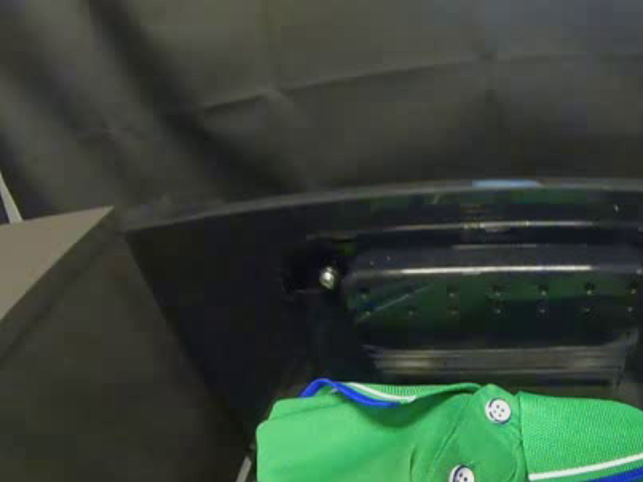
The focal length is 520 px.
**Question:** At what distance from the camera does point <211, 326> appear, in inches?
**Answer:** Roughly 10.9 inches.

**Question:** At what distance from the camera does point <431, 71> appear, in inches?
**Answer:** Roughly 27.0 inches.

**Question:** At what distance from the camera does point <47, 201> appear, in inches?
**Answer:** Roughly 34.6 inches.

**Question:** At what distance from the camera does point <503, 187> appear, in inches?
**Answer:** Roughly 7.2 inches.

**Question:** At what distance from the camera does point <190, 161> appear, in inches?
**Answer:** Roughly 33.8 inches.

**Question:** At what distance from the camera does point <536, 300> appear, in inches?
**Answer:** Roughly 7.8 inches.

